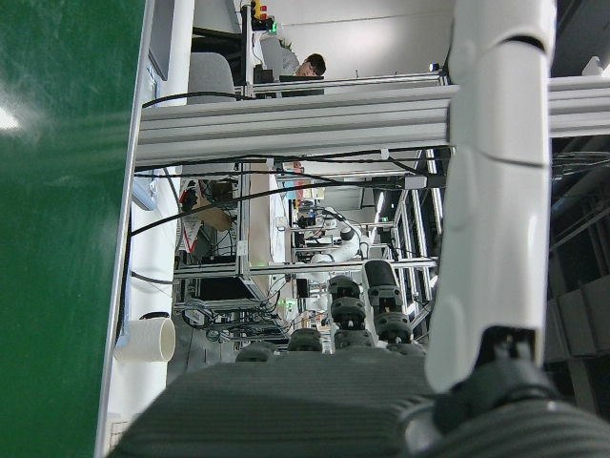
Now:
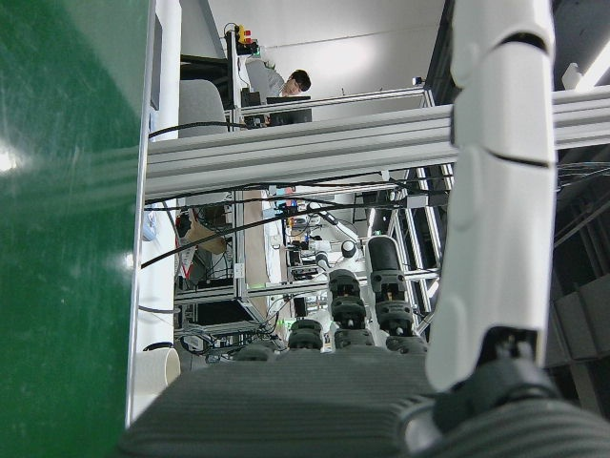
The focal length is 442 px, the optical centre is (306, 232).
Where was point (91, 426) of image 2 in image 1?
[65, 377]
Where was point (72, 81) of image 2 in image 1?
[61, 33]
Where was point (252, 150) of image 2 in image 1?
[251, 121]
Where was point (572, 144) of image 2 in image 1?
[577, 132]
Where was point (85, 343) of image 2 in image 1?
[62, 296]
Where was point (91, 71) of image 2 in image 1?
[82, 24]
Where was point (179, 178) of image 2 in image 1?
[177, 146]
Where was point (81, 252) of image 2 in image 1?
[62, 206]
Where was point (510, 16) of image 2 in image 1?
moved
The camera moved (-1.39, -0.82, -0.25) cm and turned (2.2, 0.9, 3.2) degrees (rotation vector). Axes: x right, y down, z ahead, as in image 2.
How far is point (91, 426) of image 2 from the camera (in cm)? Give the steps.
Same point in image 1: (65, 377)
Lens distortion: small
With the camera's turn undone = (65, 377) rotated by (-2.2, -0.9, -3.2) degrees = (62, 411)
Parallax in x = 62 - 91 = -29 px
Pixels from centre = 62 - 306 = -244 px
Depth = (focal length * move right - pixels from centre * move ahead) / parallax = (442 * (-1.39) - (-244) * (-0.25)) / (-29) = (-614.38 - 61) / (-29) = -675.38 / (-29) = 23.3 cm
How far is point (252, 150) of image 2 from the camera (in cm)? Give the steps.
Same point in image 1: (251, 121)
Lens distortion: small
With the camera's turn undone = (251, 121) rotated by (-2.2, -0.9, -3.2) degrees = (239, 142)
Parallax in x = 239 - 252 = -13 px
Pixels from centre = 239 - 306 = -67 px
Depth = (focal length * move right - pixels from centre * move ahead) / parallax = (442 * (-1.39) - (-67) * (-0.25)) / (-13) = (-614.38 - 16.75) / (-13) = -631.13 / (-13) = 48.5 cm
